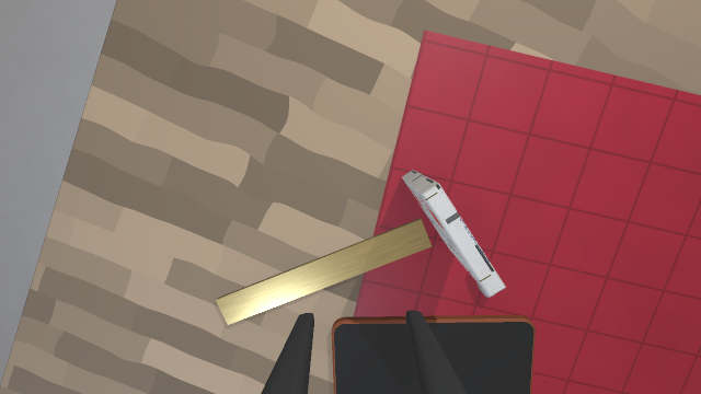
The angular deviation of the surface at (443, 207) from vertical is 90°.
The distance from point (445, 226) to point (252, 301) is 7 inches.
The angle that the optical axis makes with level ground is 81°.
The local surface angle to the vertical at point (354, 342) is 90°.
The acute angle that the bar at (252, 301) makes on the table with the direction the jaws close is 21°.
